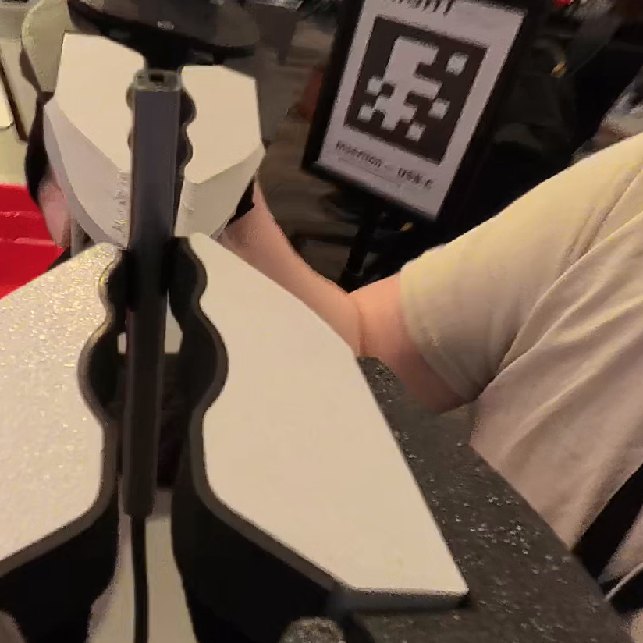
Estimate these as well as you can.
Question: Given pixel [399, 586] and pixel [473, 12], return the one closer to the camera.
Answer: pixel [399, 586]

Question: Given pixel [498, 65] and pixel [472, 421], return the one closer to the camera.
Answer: pixel [472, 421]

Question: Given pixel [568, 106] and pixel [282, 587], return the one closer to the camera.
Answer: pixel [282, 587]

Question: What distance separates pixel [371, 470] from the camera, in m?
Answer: 0.082 metres

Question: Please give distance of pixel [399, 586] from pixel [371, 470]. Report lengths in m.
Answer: 0.015 metres

